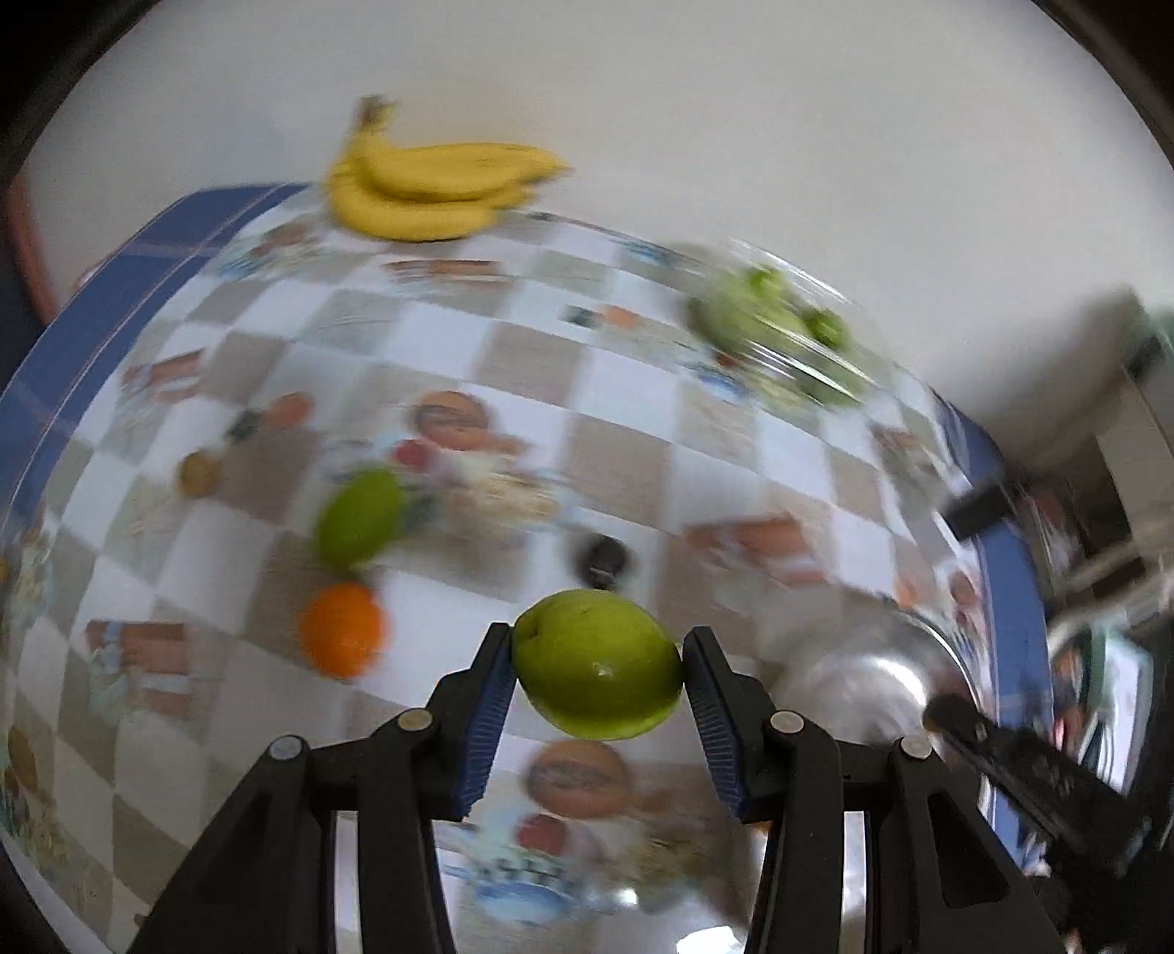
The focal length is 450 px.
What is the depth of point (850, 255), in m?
0.363
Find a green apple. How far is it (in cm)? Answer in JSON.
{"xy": [598, 665], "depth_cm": 10.0}
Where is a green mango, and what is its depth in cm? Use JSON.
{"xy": [360, 516], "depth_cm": 18.0}
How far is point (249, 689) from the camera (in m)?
0.156
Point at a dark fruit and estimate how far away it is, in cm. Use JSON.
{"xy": [604, 558], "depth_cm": 21.6}
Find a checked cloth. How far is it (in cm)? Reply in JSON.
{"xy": [624, 454], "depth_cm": 26.9}
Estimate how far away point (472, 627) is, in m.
0.204
